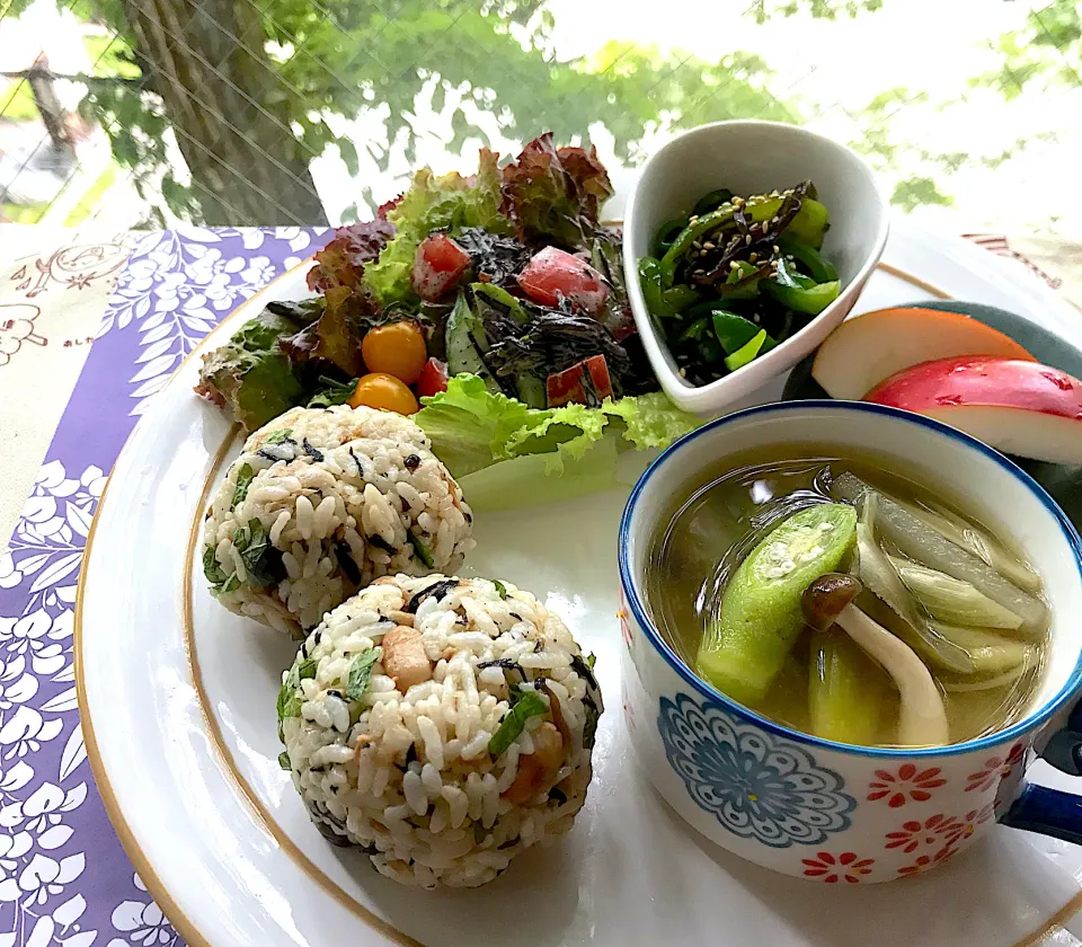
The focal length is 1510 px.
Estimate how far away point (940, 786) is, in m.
0.270
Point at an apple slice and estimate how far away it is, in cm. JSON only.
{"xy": [902, 347], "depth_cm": 37.0}
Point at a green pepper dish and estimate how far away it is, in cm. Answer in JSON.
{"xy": [738, 277], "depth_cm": 39.4}
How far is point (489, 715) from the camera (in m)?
0.285
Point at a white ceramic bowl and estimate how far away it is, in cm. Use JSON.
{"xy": [745, 176], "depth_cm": 42.3}
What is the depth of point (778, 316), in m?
0.396
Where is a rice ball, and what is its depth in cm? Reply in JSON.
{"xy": [441, 726], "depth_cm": 28.3}
